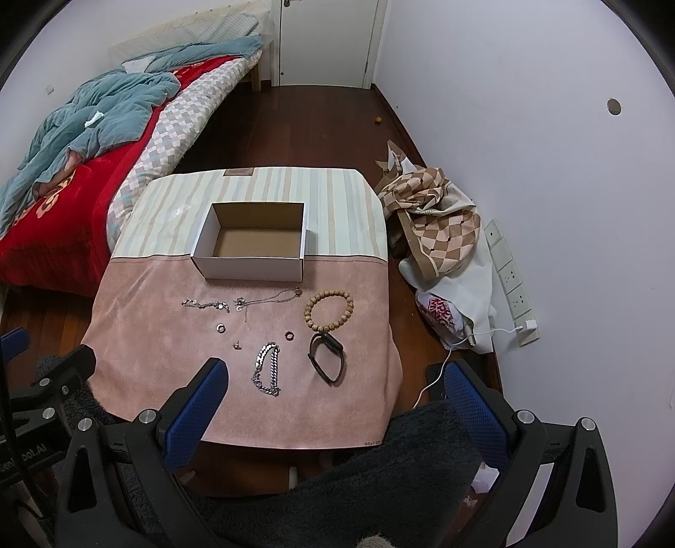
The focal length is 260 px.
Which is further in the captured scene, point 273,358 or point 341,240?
point 341,240

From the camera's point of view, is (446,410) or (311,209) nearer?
(446,410)

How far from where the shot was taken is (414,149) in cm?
136.3

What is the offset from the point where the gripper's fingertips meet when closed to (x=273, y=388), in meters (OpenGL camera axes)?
(-0.092, -0.111, -0.221)

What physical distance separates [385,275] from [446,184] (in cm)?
71.4

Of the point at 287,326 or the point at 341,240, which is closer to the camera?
the point at 287,326

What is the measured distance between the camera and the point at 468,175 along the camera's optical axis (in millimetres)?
900

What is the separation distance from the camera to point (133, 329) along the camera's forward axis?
0.358 m

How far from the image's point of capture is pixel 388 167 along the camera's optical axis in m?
0.988

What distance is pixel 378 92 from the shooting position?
1831mm

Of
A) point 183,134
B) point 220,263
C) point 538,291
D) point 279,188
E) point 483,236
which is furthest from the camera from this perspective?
point 483,236

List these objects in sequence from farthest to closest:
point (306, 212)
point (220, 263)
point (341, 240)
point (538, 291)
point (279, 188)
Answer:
point (538, 291) → point (279, 188) → point (341, 240) → point (306, 212) → point (220, 263)

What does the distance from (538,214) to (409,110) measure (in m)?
1.215

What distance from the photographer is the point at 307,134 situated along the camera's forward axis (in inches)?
55.94

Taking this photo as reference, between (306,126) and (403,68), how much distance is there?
32.38 inches

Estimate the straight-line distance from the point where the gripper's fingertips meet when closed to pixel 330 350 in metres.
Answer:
0.267

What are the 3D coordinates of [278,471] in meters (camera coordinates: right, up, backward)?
(-0.173, -0.561, -0.628)

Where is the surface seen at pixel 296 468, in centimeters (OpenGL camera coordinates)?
(-11.2, -52.0, -60.4)

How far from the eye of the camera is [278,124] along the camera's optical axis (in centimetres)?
146.3

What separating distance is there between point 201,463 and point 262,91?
101.81 inches

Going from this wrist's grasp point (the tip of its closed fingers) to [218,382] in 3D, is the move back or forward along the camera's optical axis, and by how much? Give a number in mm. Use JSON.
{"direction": "back", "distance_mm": 33}

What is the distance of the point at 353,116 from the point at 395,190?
1.226 m

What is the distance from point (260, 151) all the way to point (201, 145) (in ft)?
1.385

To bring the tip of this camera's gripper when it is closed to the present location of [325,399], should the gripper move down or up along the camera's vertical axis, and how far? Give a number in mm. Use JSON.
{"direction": "down", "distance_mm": 127}

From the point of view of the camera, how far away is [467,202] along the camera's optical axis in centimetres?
79.4

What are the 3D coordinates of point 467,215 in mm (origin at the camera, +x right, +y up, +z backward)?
(454, 246, -791)

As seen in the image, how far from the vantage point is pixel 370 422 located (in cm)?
34.2
